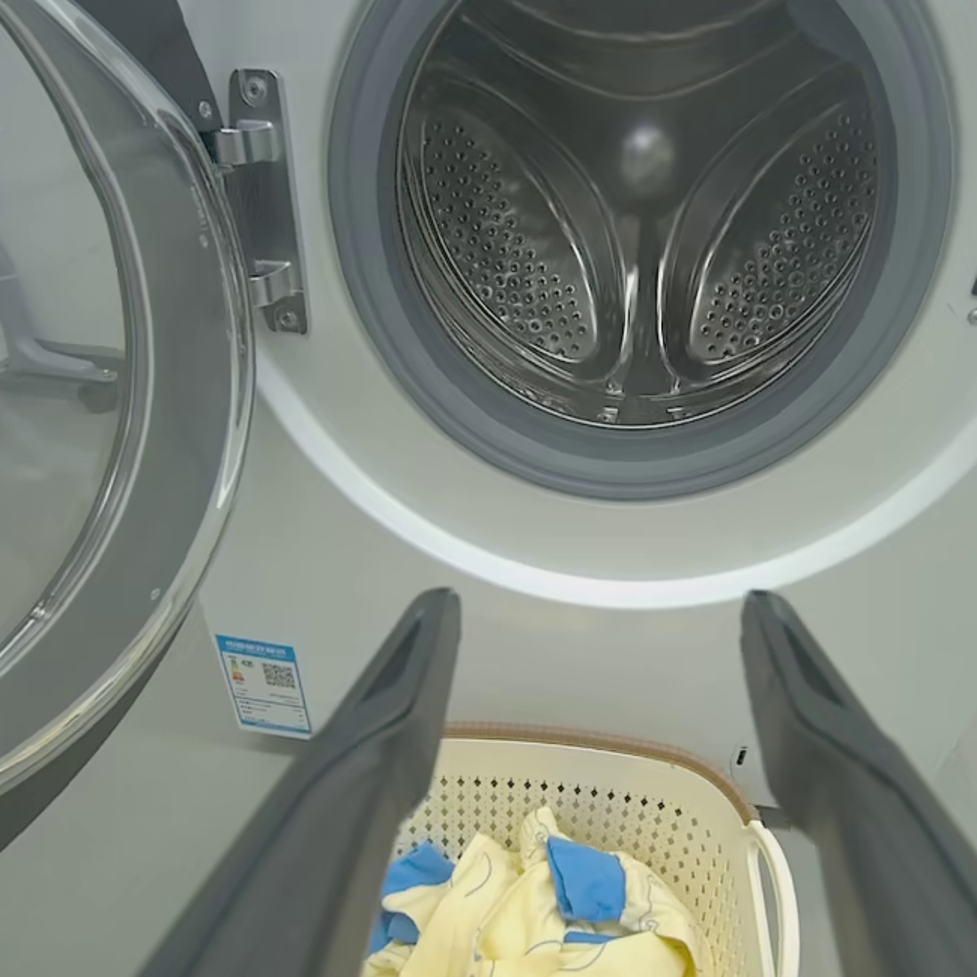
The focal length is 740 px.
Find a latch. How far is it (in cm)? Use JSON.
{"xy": [247, 146], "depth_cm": 36.3}
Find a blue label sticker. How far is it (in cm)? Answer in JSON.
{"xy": [260, 665], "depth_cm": 58.2}
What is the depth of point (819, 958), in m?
0.530
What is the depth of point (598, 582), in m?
0.520
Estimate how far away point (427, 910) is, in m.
0.496
